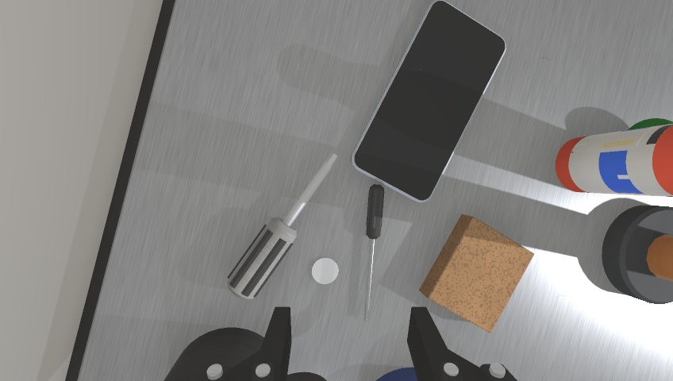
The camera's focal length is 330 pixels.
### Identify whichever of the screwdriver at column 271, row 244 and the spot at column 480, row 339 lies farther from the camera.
The spot at column 480, row 339.

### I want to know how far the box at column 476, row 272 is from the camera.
28 cm.

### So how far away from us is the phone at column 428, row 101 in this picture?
28 cm.

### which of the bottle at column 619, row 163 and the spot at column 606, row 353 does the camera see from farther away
The spot at column 606, row 353.

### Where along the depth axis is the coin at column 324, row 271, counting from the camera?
28 cm.

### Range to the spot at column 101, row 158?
76 cm.

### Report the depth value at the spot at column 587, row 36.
30 cm.

